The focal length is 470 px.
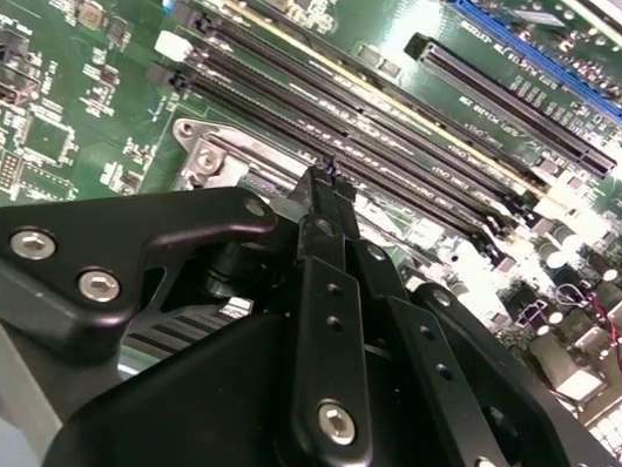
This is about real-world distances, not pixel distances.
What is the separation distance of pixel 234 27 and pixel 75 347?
0.121 meters

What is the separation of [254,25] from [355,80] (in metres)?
0.039

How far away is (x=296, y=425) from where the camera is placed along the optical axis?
0.062m

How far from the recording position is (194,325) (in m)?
0.214

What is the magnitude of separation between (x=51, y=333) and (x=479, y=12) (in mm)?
150

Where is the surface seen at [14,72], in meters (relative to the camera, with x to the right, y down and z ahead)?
(-0.105, -0.057, 0.156)

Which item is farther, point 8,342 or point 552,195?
point 552,195

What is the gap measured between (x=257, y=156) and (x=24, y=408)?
125 mm

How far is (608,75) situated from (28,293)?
145 mm

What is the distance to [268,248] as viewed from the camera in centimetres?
11.1

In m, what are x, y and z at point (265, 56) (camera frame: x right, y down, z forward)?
(-0.016, -0.061, 0.158)

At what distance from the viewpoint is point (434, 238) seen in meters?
0.202

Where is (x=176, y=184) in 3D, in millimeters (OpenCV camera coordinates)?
(-52, -19, 178)

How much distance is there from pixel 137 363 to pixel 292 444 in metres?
0.186

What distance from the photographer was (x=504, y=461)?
0.235 feet

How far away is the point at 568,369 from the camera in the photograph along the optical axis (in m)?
0.210

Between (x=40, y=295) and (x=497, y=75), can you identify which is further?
(x=497, y=75)

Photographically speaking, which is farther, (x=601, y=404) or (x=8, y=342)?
(x=601, y=404)

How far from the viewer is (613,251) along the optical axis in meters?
0.210

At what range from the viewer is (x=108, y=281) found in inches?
2.80

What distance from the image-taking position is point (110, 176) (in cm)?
18.0

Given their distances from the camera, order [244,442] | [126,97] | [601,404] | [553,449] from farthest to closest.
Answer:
1. [601,404]
2. [126,97]
3. [553,449]
4. [244,442]

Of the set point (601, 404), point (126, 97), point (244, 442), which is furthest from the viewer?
point (601, 404)
